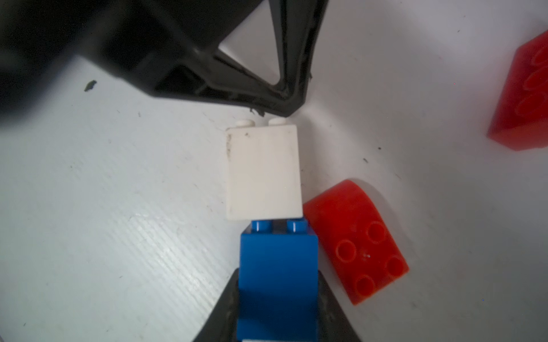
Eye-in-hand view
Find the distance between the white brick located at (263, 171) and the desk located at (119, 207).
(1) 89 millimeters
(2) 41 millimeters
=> (1)
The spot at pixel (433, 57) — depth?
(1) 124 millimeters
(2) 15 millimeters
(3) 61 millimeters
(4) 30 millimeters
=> (1)
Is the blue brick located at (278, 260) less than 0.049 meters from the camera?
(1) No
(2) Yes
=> (1)
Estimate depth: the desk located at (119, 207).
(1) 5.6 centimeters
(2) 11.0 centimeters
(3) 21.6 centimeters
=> (2)
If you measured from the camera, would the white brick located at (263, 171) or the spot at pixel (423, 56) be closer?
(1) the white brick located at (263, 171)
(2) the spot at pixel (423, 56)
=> (1)
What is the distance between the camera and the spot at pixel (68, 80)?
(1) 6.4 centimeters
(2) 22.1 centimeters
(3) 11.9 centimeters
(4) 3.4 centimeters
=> (3)
